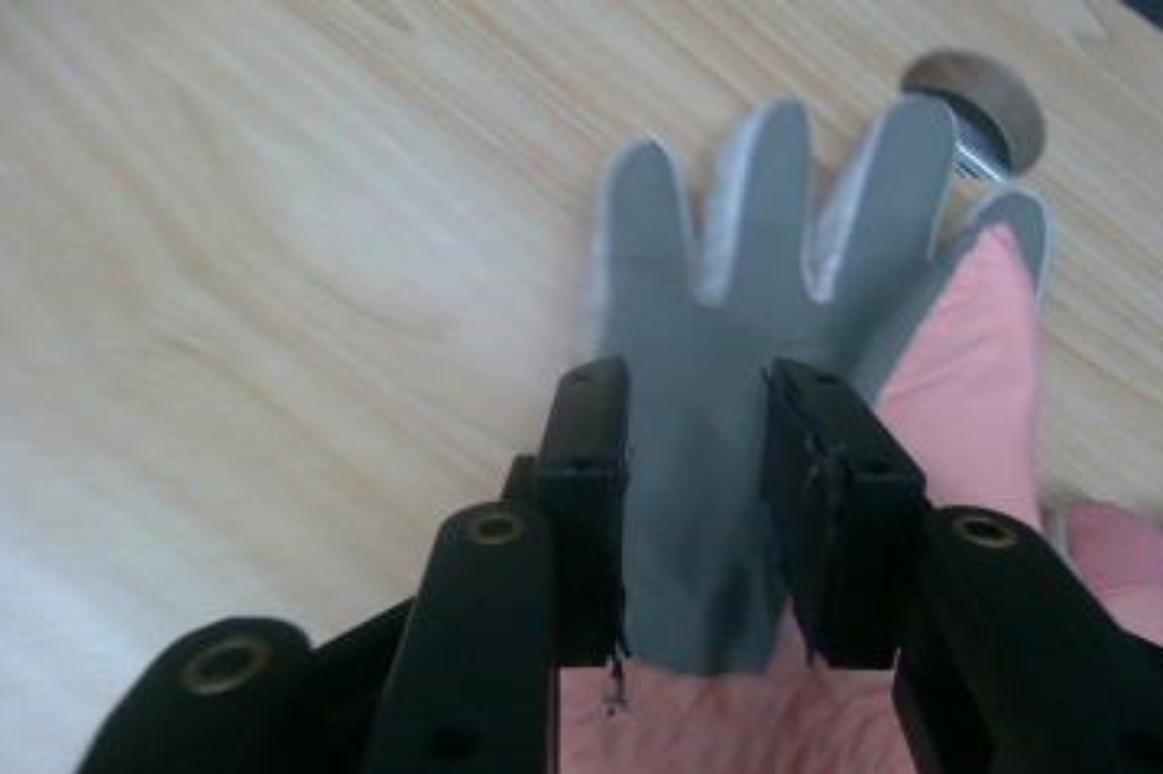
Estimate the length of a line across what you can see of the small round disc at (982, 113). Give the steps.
Actual span ≈ 4.9 cm
Opposite edges: (937, 49), (1023, 171)
Apparent span = √((1023 - 937)² + (171 - 49)²) = 149 px
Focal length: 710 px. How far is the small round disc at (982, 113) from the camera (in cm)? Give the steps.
Distance = focal length · actual span / apparent span = 710 · 4.9 / 149 = 23.3 cm
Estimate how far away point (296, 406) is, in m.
0.163
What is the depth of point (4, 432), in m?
0.152
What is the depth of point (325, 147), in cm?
18.5
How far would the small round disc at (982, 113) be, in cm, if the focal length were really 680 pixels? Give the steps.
Distance = focal length · actual span / apparent span = 680 · 4.9 / 149 = 22.4 cm
